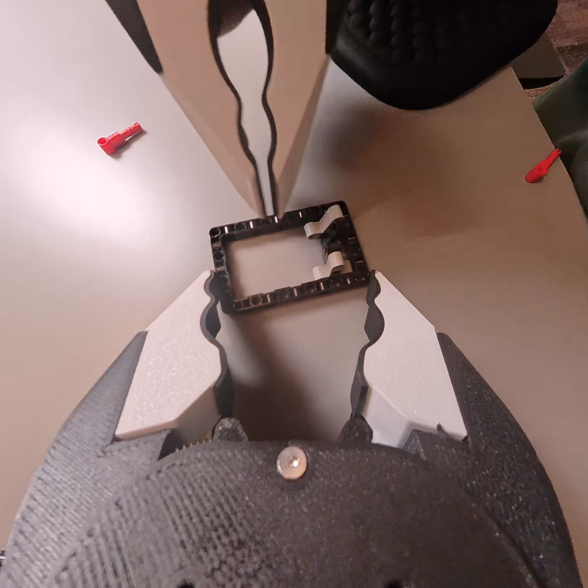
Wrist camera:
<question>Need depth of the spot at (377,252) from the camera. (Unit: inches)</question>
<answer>6.2 in</answer>
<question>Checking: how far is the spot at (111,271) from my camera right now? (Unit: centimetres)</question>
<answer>15.4 cm</answer>
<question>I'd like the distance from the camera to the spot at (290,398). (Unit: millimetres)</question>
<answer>135 mm</answer>
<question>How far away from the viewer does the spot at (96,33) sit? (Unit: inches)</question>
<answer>8.3 in</answer>
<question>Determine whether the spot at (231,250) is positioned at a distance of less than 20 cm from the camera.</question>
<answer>Yep</answer>
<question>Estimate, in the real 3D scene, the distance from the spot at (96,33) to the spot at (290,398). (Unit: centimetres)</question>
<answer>33.3 cm</answer>
